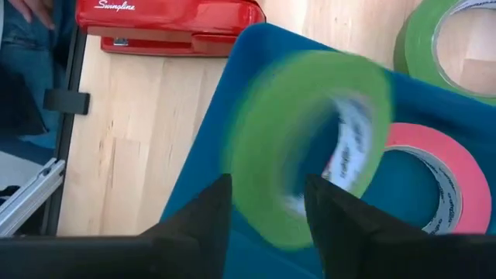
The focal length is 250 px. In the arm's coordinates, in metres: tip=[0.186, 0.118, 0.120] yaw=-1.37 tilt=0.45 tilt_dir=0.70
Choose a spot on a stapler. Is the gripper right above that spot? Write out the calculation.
Stapler: pixel (150, 27)
Where the gripper would land: (289, 164)
Offset right in the picture ≈ -0.117 m
Offset up in the picture ≈ 0.123 m
Picture right, in the arm's axes = (cos(yaw), sin(yaw)) = (cos(-1.37), sin(-1.37)) = (0.199, -0.980)
Picture up, in the arm's axes = (-sin(yaw), cos(yaw)) = (0.980, 0.199)
Move = offset right * picture right + offset up * picture up = -0.117 * (0.199, -0.980) + 0.123 * (0.980, 0.199) = (0.097, 0.139) m
New position = tip + move = (0.186, 0.118) + (0.097, 0.139) = (0.283, 0.257) m
Length of the move = sqrt(0.097^2 + 0.139^2) = 0.169 m
Lined up (within 0.02 m)? 0.169 >= 0.02, so no
